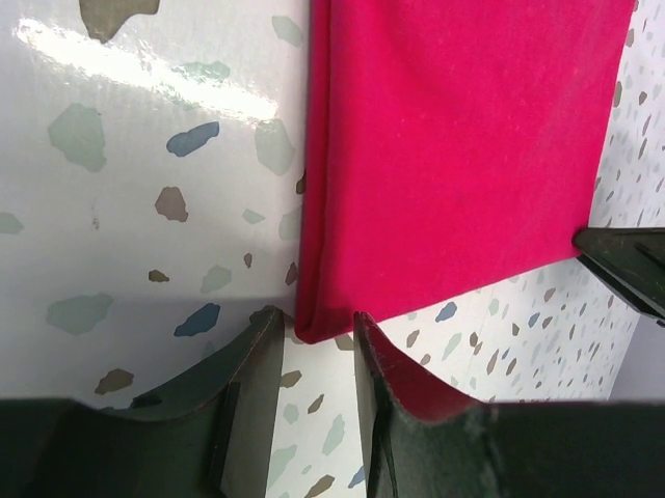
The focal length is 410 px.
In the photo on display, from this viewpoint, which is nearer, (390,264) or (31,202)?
(31,202)

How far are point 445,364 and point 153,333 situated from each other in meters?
0.182

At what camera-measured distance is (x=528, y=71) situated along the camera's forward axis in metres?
0.190

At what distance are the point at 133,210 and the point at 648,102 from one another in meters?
0.430

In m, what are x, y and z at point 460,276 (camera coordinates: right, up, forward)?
(0.062, -0.012, 0.206)

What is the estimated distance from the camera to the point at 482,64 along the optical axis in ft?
0.548

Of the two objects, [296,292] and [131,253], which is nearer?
[131,253]

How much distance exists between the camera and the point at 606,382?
0.591 metres

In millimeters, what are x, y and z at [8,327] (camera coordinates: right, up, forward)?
(-81, -18, 99)

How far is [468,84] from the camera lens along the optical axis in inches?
6.44

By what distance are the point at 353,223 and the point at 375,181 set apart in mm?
17

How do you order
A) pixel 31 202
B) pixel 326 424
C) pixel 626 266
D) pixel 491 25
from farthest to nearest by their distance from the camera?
1. pixel 626 266
2. pixel 326 424
3. pixel 491 25
4. pixel 31 202

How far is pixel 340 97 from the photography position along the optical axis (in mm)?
129

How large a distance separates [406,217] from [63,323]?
121 millimetres

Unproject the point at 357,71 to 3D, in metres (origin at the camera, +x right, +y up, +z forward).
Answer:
(0.006, 0.058, 0.128)

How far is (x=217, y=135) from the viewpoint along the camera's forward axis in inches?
4.66

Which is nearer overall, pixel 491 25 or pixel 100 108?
pixel 100 108

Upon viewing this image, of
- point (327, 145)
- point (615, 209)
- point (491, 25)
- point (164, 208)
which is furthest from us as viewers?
point (615, 209)

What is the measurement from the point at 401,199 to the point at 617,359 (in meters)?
0.618

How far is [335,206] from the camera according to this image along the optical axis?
5.56 inches

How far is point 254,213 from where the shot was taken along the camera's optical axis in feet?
0.438

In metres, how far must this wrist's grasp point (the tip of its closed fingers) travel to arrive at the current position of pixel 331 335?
0.015

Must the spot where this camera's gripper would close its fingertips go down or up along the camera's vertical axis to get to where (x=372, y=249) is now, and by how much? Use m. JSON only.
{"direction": "up", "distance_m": 0.026}

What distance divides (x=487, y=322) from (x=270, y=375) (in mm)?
197

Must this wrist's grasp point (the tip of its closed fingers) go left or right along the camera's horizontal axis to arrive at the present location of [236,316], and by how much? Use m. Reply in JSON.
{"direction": "left", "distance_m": 0.028}

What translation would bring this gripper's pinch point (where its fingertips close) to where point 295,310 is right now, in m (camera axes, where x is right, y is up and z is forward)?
(-0.009, 0.002, 0.009)

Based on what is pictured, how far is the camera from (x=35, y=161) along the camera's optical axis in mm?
93
